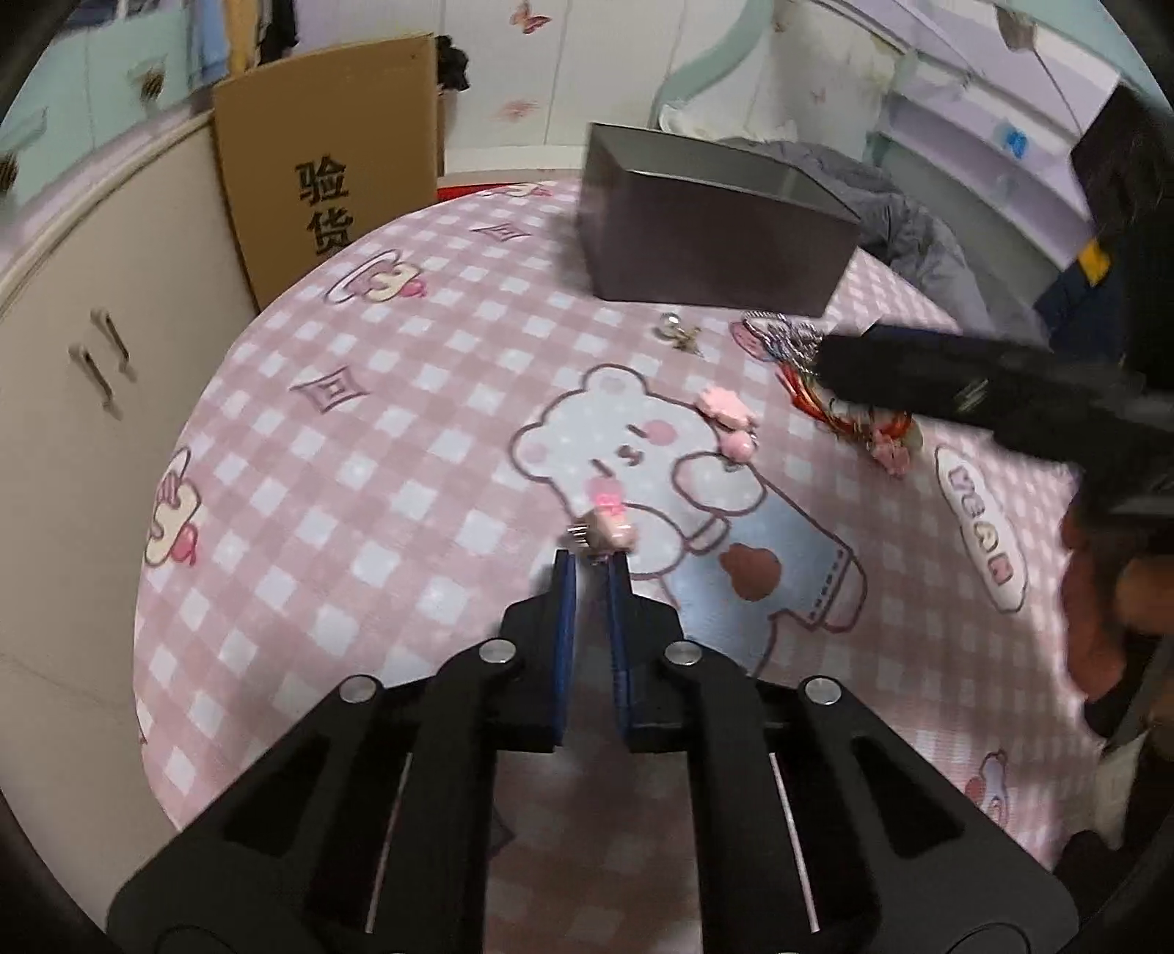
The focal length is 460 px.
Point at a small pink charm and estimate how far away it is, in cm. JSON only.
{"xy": [719, 405], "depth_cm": 17.2}
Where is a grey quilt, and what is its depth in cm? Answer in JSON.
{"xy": [902, 233], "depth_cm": 85.1}
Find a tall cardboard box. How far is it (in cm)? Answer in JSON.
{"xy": [323, 140], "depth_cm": 57.1}
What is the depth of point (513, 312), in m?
0.196
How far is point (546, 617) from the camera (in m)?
0.090
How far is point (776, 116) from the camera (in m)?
1.344
